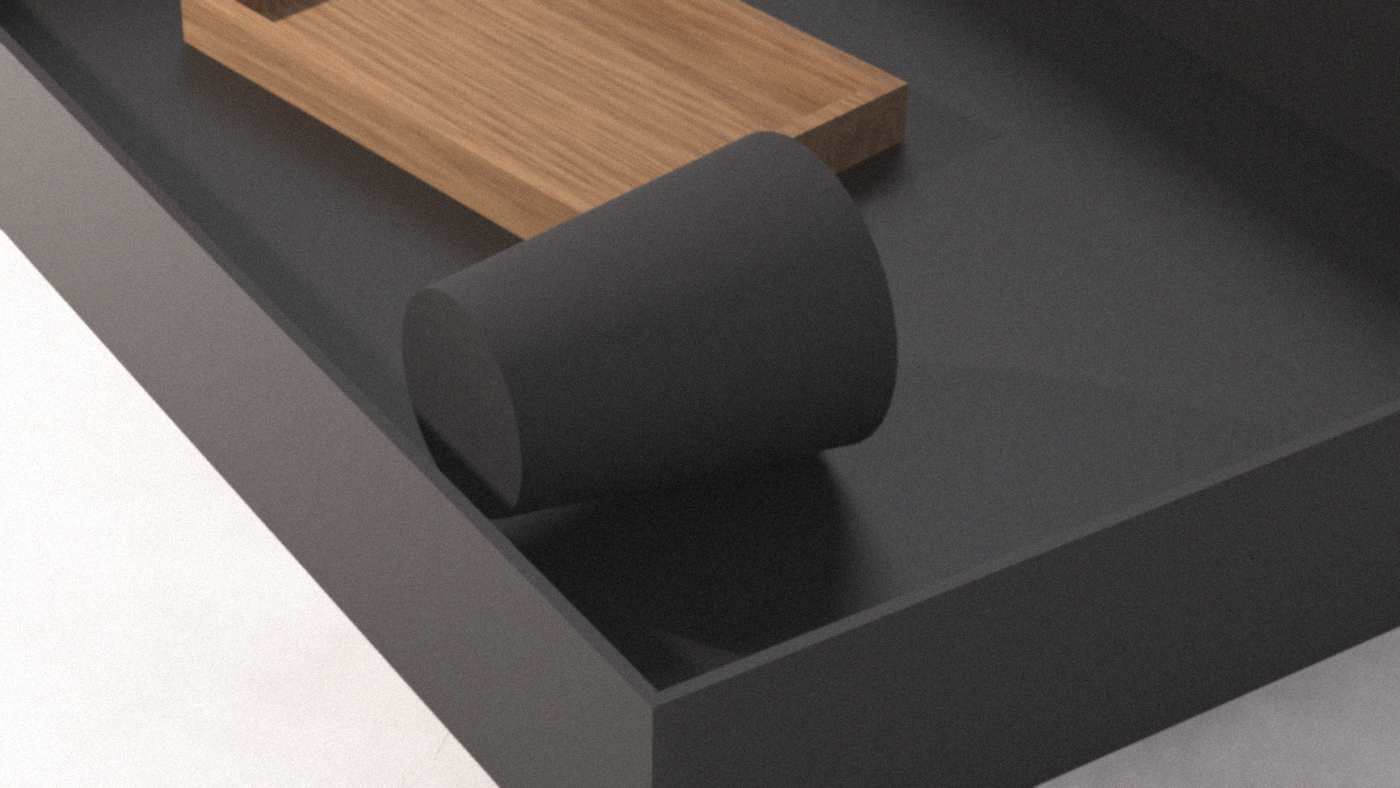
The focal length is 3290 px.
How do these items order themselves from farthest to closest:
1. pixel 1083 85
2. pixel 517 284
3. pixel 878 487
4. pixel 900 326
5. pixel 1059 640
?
pixel 1083 85 → pixel 900 326 → pixel 878 487 → pixel 517 284 → pixel 1059 640

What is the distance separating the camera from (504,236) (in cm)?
103.1

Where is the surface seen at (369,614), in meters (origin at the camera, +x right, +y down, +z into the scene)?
(-0.086, 0.058, 0.861)

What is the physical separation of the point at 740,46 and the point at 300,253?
184 millimetres

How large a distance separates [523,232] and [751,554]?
17.7 centimetres

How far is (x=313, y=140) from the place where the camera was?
3.540 ft

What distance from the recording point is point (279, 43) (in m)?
1.090

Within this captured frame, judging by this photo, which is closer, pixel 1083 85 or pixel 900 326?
pixel 900 326

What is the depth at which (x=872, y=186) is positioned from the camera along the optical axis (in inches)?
41.76

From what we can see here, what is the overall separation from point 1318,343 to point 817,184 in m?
0.190

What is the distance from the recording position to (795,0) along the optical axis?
1167 millimetres

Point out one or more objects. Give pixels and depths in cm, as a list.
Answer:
- cup [659,337]: 85.9 cm

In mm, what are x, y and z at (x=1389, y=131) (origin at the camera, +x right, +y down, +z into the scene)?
(223, -85, 1066)

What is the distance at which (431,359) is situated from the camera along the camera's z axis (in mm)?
880

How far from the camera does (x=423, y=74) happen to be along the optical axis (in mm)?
1111

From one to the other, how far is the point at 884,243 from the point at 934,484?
0.129m

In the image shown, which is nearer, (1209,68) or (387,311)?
(387,311)

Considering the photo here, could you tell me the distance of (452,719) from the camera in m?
0.833
